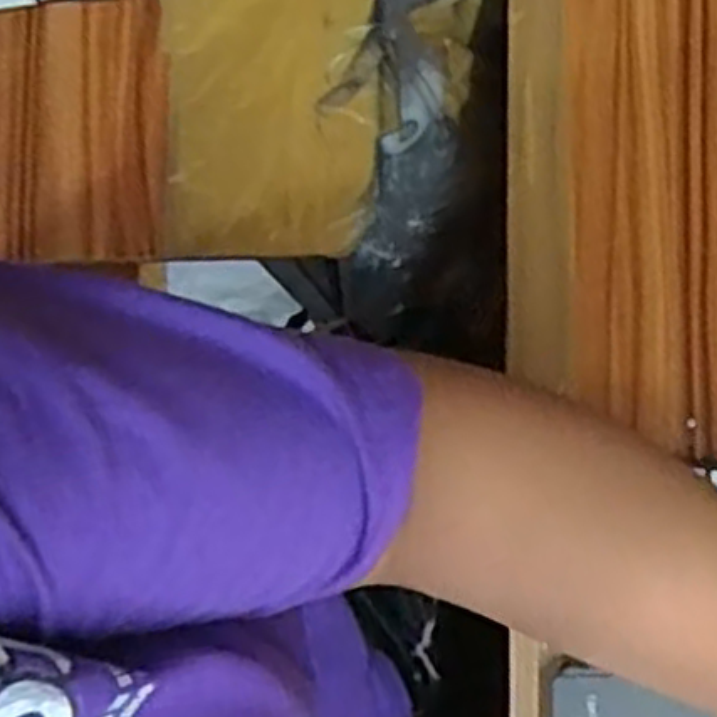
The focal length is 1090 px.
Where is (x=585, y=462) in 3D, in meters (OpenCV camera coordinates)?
(0.063, 0.029, 0.299)

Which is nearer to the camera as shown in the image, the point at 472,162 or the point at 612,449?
the point at 612,449

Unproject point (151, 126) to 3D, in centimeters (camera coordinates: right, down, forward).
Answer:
(-9.1, -10.3, 49.2)

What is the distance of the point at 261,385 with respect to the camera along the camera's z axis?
0.29 meters

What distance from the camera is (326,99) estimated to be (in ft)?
1.59

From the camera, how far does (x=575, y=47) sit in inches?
18.92

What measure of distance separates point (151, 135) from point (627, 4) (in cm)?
22.2

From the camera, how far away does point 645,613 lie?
287 millimetres

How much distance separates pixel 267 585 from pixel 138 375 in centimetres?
6.8

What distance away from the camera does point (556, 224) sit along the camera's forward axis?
474 mm

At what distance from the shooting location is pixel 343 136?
48.0cm

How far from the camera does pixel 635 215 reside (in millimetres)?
468

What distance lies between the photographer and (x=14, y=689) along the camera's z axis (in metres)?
0.22

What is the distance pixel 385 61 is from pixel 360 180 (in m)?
0.06

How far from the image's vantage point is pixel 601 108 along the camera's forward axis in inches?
18.74

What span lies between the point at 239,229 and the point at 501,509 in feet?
0.73

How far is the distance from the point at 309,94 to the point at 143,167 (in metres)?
0.08

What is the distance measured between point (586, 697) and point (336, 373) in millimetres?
193

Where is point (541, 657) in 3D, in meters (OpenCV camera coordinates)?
(0.073, 0.118, 0.435)
